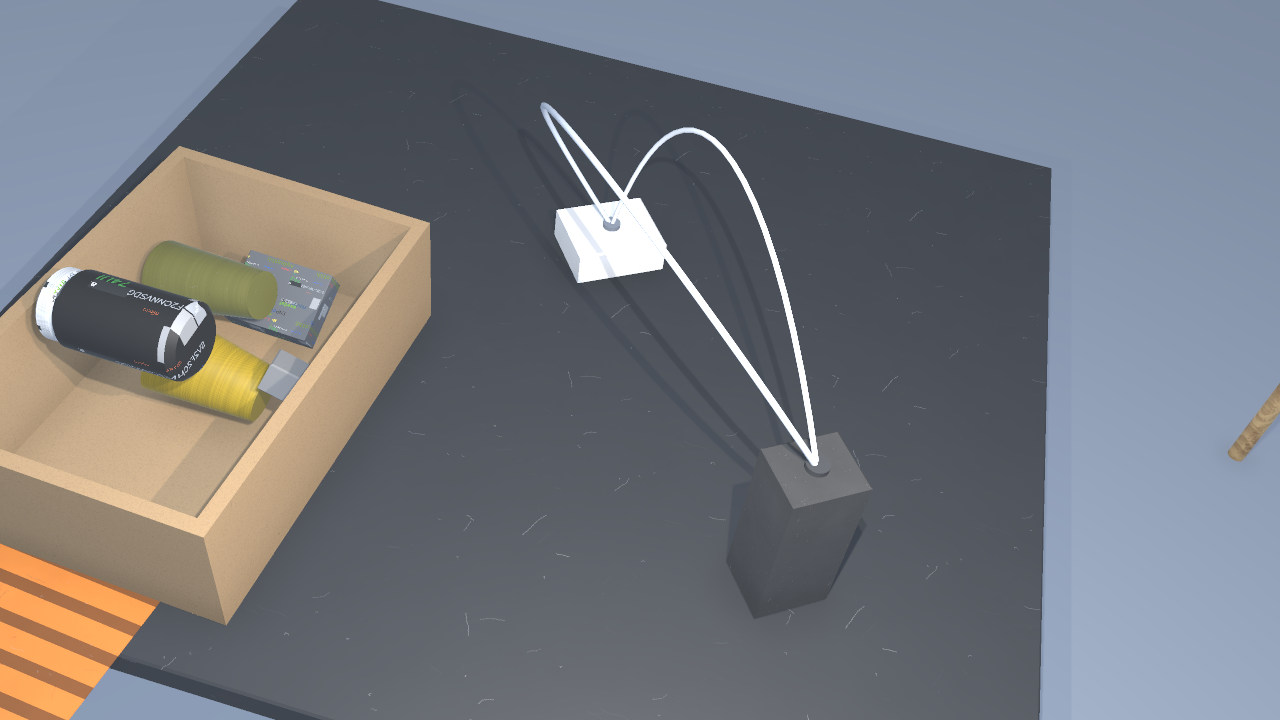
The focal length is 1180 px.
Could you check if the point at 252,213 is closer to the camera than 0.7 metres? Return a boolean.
false
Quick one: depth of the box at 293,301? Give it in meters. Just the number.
1.115
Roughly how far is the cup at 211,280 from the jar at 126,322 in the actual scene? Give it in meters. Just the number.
0.150
